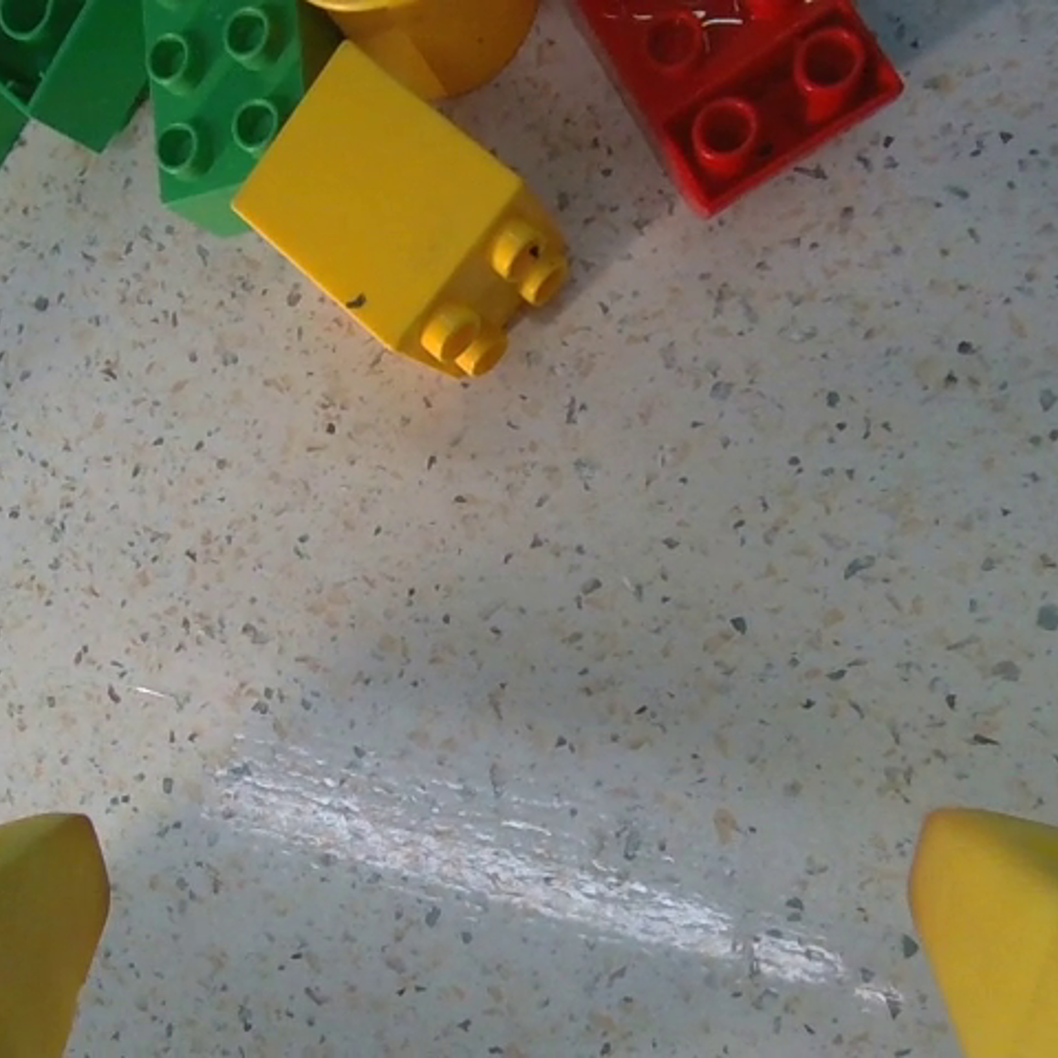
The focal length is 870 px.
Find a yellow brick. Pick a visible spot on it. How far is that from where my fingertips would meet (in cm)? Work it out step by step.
Where the fingertips would meet: pixel (505, 858), depth ≈ 9.3 cm
Yellow brick: pixel (402, 210), depth ≈ 12.9 cm
Forward = object depth − fingertip depth = 12.9 − 9.3 = 3.6 cm
Right of the fingertips ≈ -1.5 cm
Down from the fingertips ≈ -8.4 cm
Total distance = √(forward² + right² + down²) = √(3.6² + (-1.5)² + (-8.4)²) = 9.3 cm
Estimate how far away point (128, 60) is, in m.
0.168
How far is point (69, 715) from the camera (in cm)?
18.7
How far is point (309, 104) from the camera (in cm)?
13.3
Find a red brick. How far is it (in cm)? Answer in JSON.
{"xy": [743, 89], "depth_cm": 12.8}
